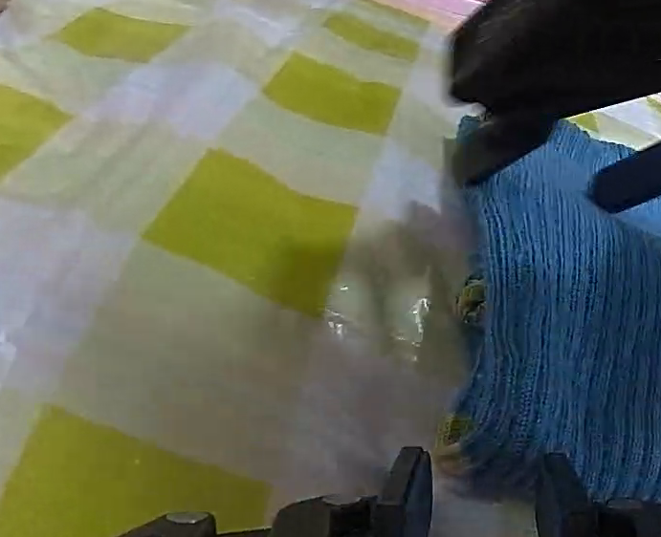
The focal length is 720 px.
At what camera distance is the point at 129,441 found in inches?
6.05

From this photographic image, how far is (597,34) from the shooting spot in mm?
139

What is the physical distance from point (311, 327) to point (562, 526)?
0.106 meters

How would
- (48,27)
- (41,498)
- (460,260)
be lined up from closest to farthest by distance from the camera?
(41,498)
(460,260)
(48,27)

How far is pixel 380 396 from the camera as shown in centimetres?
18.0

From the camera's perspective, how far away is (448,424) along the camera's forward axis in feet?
0.582

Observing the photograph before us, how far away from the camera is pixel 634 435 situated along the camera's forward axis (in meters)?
0.159

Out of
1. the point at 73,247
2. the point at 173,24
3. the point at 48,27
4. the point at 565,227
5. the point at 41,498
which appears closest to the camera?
the point at 41,498

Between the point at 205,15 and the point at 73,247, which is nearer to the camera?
the point at 73,247

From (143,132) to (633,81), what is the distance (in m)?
0.164

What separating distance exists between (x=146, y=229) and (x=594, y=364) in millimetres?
130

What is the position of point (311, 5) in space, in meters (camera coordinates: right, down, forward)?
(-0.017, -0.165, 0.429)

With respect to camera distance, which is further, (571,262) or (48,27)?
(48,27)

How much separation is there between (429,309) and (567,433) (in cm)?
6.5

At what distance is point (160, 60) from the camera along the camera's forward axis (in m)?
0.295

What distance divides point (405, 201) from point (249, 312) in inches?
3.52

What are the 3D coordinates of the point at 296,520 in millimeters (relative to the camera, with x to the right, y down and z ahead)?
(-6, 35, 95)

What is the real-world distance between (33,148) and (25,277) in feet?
0.202

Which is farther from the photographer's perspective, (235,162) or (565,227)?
(235,162)

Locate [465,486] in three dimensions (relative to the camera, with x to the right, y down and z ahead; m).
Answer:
(0.032, 0.053, 0.166)

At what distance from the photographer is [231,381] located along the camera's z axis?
173mm

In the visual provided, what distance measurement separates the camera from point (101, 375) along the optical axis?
16.5 centimetres

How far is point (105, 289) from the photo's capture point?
0.184 metres
